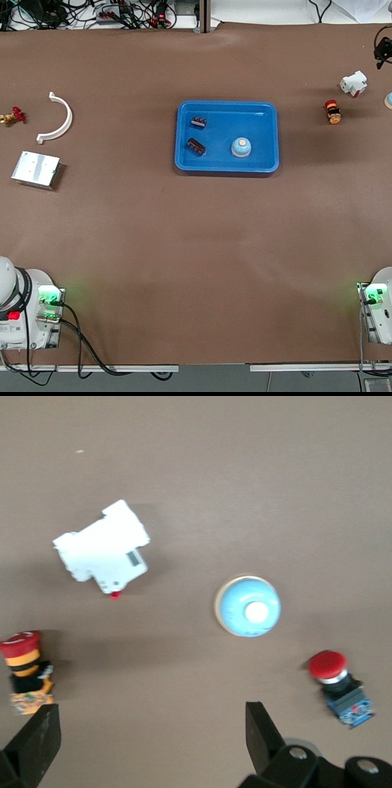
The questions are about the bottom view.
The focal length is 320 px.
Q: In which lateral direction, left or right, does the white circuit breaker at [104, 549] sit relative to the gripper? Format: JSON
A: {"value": "left"}
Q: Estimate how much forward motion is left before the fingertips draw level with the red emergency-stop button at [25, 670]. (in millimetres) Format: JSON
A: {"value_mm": 140}
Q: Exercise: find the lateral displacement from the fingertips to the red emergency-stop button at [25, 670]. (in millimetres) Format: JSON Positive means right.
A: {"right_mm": -132}
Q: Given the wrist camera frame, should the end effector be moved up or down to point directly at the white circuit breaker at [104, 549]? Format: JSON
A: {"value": "up"}
